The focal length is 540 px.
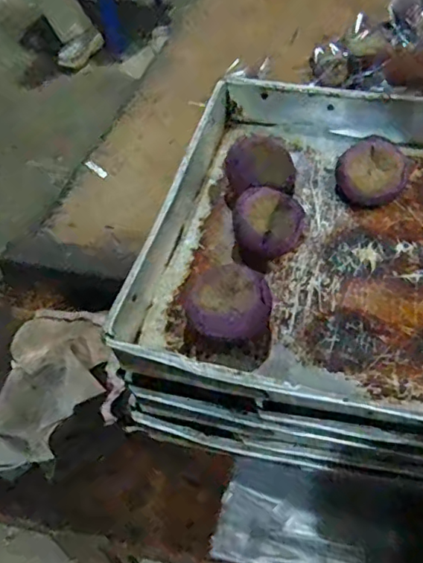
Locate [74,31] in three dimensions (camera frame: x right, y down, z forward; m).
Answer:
(-0.577, -1.063, 2.423)

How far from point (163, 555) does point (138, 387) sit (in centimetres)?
19.8

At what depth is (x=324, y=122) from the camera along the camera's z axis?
68.8 centimetres

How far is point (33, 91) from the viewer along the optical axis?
7.407ft

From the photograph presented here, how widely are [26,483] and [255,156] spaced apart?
1.466 ft

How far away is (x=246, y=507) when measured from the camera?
0.59m

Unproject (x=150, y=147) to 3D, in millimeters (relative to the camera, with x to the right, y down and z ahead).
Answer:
(-107, -241, 1010)

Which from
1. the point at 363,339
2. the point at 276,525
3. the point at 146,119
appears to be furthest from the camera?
the point at 146,119

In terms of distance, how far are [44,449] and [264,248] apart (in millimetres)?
333

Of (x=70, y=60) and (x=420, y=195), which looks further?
(x=70, y=60)

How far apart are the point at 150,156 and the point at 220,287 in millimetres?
533

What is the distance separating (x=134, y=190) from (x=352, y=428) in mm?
619

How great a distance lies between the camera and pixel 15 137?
2222 mm

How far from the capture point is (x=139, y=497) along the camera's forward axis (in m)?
0.60

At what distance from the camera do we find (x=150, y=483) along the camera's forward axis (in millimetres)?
601

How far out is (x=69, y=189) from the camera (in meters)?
0.97

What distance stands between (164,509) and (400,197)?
0.44 m

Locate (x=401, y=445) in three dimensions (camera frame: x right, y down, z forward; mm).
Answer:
(163, 141, 449)

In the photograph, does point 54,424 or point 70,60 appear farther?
point 70,60

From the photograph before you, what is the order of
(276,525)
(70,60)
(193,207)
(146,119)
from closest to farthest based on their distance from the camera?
(276,525)
(193,207)
(146,119)
(70,60)

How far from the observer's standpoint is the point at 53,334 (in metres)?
0.68

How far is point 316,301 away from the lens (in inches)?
21.65

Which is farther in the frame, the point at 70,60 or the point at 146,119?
the point at 70,60
